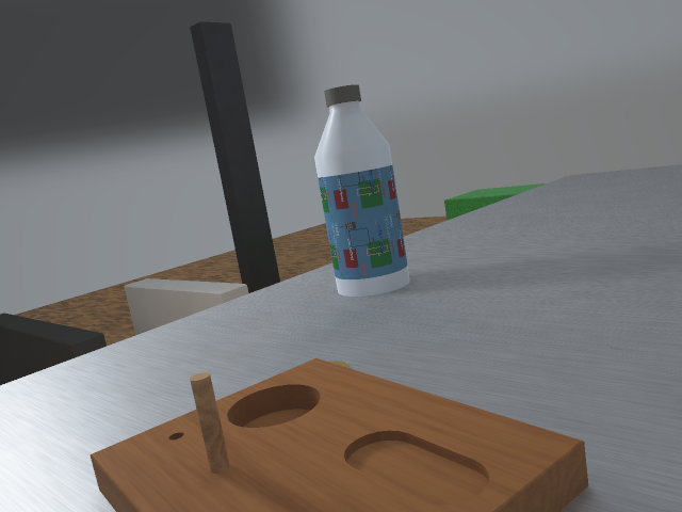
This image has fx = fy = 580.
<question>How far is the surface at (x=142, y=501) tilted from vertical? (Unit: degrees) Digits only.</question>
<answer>89</answer>
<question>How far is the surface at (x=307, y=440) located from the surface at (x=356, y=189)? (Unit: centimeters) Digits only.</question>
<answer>28.1</answer>
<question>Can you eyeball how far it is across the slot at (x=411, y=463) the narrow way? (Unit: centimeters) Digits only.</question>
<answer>2.7</answer>
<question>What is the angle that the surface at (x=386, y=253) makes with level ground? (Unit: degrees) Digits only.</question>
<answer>90</answer>
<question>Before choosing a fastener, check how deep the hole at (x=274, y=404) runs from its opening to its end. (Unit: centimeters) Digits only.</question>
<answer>1.3</answer>
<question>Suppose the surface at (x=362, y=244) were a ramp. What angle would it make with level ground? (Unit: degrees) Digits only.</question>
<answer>90</answer>
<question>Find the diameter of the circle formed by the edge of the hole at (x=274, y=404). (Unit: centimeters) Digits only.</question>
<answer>4.2</answer>
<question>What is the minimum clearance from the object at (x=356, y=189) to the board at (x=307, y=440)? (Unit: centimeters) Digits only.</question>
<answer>18.2</answer>
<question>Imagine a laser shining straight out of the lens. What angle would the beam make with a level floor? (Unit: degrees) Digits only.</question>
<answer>10</answer>
